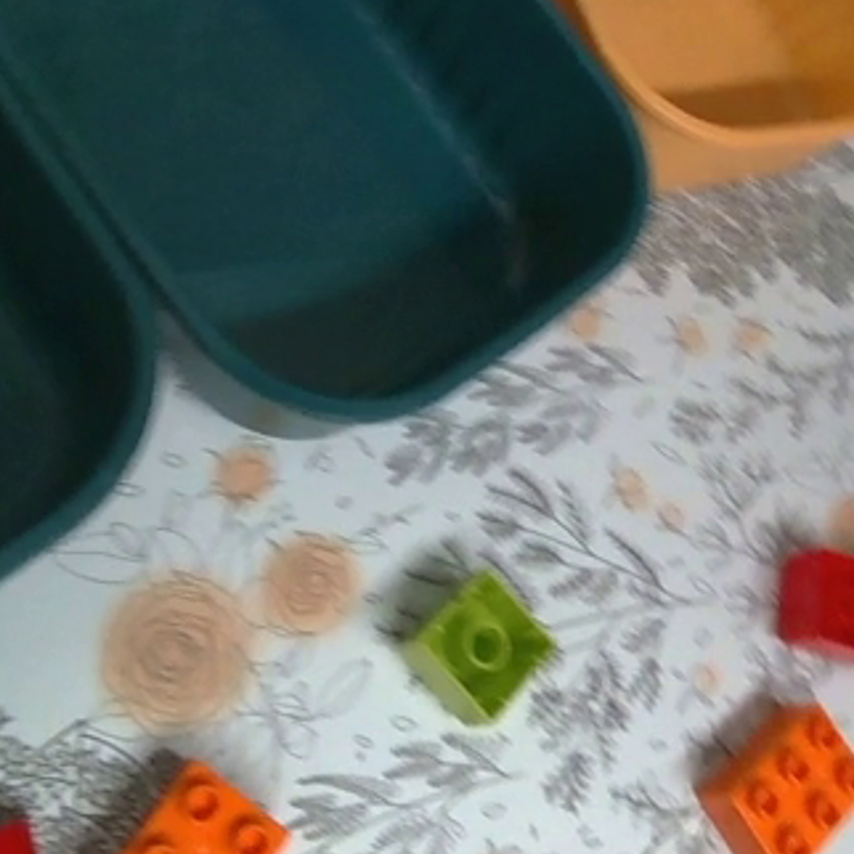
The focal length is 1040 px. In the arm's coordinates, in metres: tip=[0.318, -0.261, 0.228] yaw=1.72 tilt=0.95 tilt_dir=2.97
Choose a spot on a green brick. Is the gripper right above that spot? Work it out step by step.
Green brick: at (476, 643)
Spot straight below the gripper: (135, 768)
Error right in the image ≈ 0.092 m
Error up in the image ≈ 0.034 m
Image right, in the arm's axes = (cos(yaw), sin(yaw)) = (cos(1.72), sin(1.72)) = (-0.149, 0.989)
Image up, in the arm's axes = (-sin(yaw), cos(yaw)) = (-0.989, -0.149)
Move = error right × image right + error up × image up = 0.092 × (-0.149, 0.989) + 0.034 × (-0.989, -0.149) = (-0.047, 0.086) m
Target = tip + move = (0.318, -0.261) + (-0.047, 0.086) = (0.271, -0.175) m
Distance to move = √((-0.047)² + 0.086²) = 0.098 m
Lined up (within 0.02 m)? 0.098 ≥ 0.02, so no
